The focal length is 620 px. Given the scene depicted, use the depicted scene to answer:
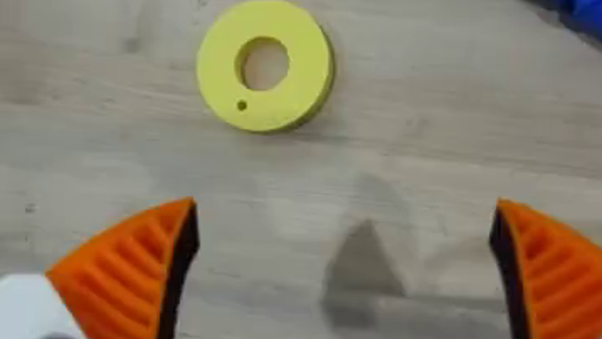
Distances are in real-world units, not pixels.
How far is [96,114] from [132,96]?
0.096 feet

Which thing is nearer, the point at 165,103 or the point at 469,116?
the point at 469,116

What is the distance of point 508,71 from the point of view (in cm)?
38.5

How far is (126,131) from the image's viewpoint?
436mm

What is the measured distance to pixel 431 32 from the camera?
15.71 inches

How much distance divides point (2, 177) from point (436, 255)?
31.2 cm

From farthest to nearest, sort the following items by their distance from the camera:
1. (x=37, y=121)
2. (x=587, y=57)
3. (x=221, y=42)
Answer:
1. (x=37, y=121)
2. (x=221, y=42)
3. (x=587, y=57)

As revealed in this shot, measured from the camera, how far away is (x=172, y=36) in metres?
0.439

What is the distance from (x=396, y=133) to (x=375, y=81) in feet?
0.123

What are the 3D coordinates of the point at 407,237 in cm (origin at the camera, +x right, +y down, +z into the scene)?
(6.8, 4.3, 38.5)

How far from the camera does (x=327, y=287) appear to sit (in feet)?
1.287

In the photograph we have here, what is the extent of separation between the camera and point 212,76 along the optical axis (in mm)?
411

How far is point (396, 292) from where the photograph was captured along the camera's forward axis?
0.383m

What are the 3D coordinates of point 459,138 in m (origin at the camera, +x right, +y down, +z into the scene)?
(0.101, -0.020, 0.386)

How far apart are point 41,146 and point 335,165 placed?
0.703 feet

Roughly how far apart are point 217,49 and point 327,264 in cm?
15.9

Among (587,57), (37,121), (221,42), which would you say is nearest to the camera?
(587,57)

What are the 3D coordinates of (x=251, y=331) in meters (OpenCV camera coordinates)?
(-0.032, 0.106, 0.400)

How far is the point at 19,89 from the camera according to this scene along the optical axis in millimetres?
459

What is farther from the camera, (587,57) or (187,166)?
(187,166)

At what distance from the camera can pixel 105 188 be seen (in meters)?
0.435

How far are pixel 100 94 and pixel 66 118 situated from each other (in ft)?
0.099

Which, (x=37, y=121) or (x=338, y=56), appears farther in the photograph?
(x=37, y=121)
